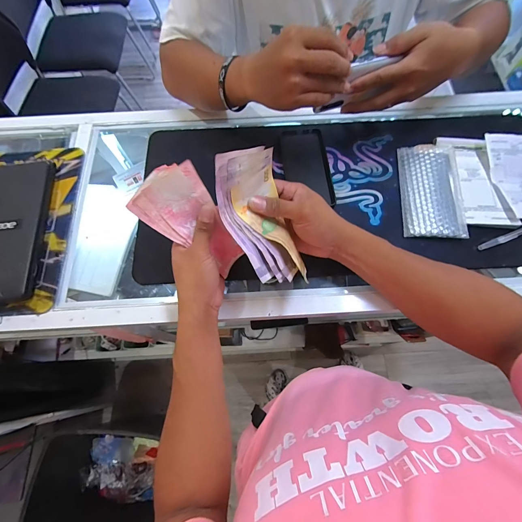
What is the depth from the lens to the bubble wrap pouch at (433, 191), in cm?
45.1
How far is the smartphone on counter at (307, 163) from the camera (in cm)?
47.6
